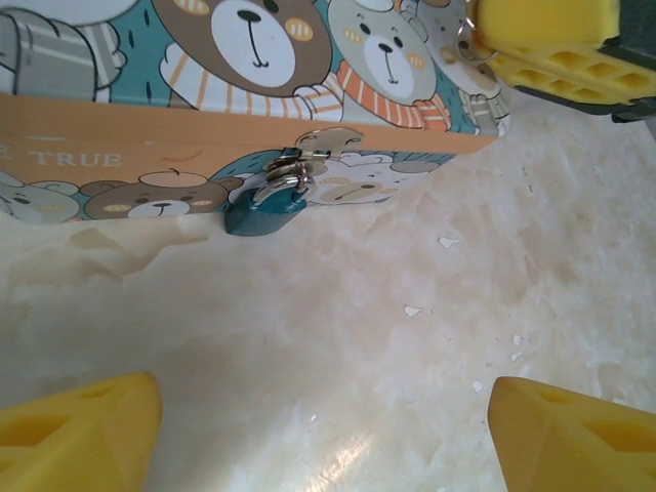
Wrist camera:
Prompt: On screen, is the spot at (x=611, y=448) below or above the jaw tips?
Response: below

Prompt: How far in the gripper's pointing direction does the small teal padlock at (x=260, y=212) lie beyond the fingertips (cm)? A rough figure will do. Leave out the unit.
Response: 7

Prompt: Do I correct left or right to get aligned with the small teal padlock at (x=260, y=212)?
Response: left

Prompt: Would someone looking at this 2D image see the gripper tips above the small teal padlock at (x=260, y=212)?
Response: no

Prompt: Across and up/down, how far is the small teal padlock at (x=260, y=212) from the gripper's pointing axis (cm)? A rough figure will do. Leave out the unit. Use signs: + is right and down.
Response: -2, -2

